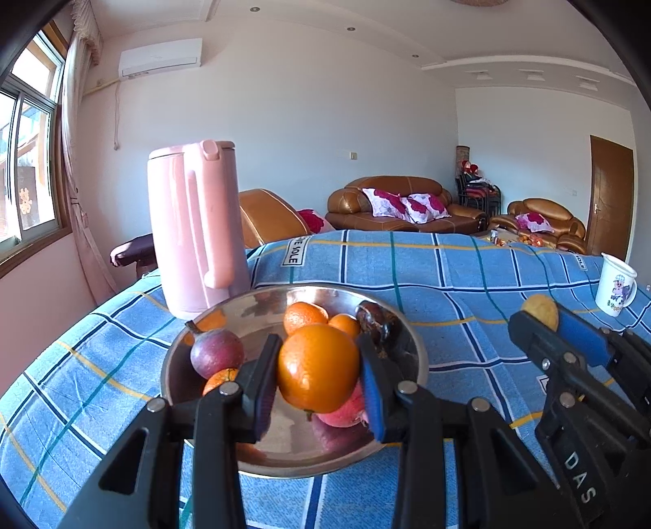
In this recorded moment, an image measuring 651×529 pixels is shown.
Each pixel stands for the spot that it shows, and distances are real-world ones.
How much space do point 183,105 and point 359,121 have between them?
6.529 feet

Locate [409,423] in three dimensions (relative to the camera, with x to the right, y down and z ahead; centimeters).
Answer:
(2.7, 4.4, 6.2)

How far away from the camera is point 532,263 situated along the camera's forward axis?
1.096 feet

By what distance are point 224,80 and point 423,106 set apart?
2918mm

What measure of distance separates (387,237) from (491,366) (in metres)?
0.266

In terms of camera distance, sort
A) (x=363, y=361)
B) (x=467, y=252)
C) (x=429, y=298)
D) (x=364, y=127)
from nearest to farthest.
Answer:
1. (x=363, y=361)
2. (x=429, y=298)
3. (x=467, y=252)
4. (x=364, y=127)

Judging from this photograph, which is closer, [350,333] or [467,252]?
[350,333]

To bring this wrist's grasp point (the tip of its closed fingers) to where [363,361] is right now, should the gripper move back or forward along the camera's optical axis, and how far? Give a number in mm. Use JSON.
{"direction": "back", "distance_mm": 33}

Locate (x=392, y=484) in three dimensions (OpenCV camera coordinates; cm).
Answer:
(4.9, 13.5, 11.7)

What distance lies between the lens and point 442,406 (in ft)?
0.233

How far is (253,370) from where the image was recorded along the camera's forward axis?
0.088 m

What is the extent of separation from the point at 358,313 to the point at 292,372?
6.01 inches

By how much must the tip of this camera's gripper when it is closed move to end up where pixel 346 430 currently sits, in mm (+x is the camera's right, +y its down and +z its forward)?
(22, 79, 30)

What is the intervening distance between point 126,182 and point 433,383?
2.474 meters

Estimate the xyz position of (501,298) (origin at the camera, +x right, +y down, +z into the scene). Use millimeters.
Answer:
(291, 31, 318)

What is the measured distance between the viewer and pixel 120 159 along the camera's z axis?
148.7 centimetres

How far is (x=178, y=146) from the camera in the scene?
22.0cm

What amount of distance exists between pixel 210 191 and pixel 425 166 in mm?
3890

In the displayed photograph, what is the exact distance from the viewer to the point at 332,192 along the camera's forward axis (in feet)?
8.884

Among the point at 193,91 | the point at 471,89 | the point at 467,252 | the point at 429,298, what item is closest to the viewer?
the point at 429,298

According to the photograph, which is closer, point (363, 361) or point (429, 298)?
point (363, 361)

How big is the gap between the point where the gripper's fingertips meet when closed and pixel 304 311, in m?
0.120

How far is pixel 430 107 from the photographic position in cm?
299.7

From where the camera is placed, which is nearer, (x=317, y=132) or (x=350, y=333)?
(x=350, y=333)

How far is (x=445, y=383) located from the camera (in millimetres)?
193

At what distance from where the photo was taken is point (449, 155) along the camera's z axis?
3.511 m

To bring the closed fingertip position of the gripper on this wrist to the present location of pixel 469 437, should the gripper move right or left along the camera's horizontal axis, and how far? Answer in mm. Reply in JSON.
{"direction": "right", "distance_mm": 47}
